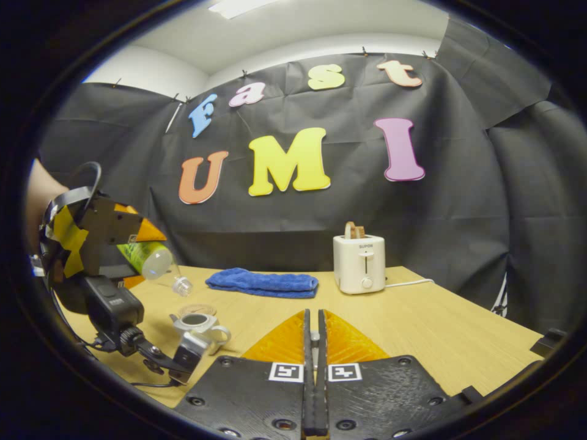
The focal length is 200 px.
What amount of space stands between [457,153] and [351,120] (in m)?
0.464

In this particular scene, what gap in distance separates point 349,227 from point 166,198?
3.299 feet

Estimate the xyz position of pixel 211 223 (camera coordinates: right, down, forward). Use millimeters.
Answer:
(-386, 19, 872)

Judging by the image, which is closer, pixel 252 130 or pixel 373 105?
pixel 373 105

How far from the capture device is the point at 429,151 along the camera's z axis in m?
0.570

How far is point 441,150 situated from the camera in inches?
21.72

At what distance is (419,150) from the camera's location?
1.918ft

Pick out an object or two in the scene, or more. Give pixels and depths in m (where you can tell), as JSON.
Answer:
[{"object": "white toaster", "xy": [359, 263], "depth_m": 0.459}, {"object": "folded blue cloth", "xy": [262, 283], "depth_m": 0.520}, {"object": "wooden table", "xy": [443, 330], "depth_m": 0.206}, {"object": "teapot", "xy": [201, 324], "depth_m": 0.212}, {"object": "bottle", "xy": [154, 260]}]

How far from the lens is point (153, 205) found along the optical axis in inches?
40.18

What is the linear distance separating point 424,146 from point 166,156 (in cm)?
145.6

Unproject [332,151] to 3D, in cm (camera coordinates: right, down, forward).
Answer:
(14.8, -31.2, 73.4)

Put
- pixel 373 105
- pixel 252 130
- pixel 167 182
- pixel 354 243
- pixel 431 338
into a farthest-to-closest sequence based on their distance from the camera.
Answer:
1. pixel 167 182
2. pixel 252 130
3. pixel 373 105
4. pixel 354 243
5. pixel 431 338

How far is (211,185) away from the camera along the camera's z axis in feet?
2.967

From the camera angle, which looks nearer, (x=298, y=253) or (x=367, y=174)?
(x=367, y=174)

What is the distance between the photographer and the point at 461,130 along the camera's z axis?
19.86 inches

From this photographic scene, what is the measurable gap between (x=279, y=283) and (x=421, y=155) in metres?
0.693

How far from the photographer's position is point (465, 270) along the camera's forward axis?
511mm

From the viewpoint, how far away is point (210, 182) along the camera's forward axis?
91.1 cm
